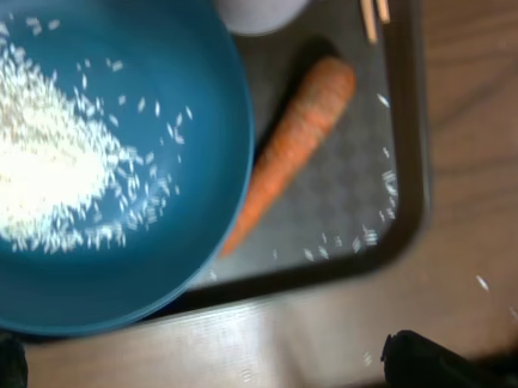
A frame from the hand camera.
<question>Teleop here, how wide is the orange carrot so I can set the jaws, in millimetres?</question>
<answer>~22mm</answer>
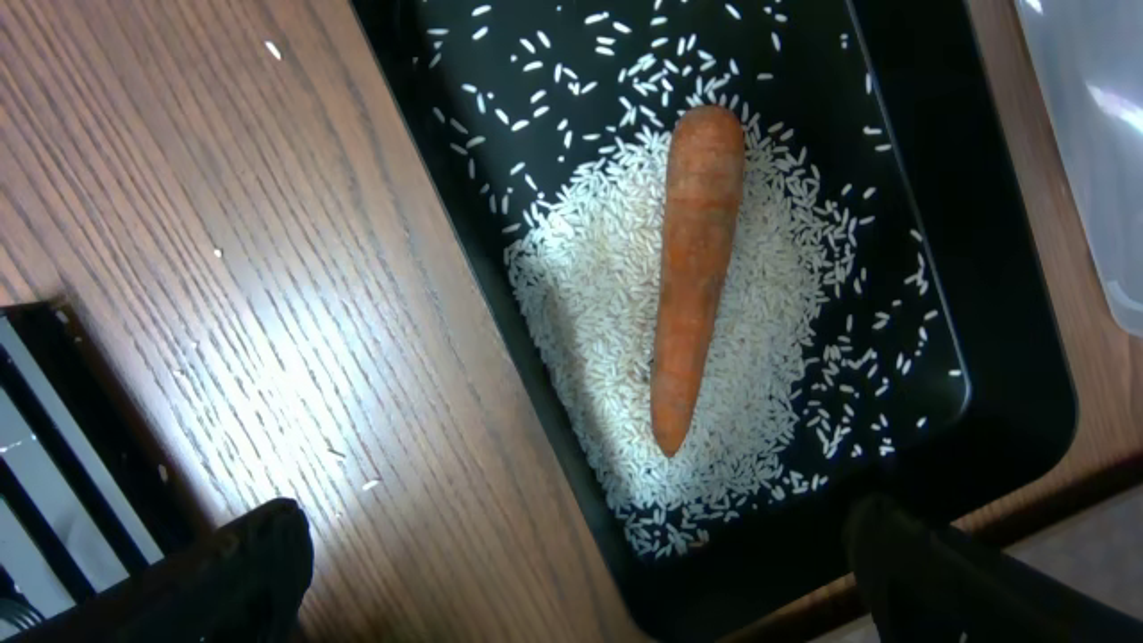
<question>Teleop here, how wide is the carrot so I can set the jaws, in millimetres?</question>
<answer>~22mm</answer>
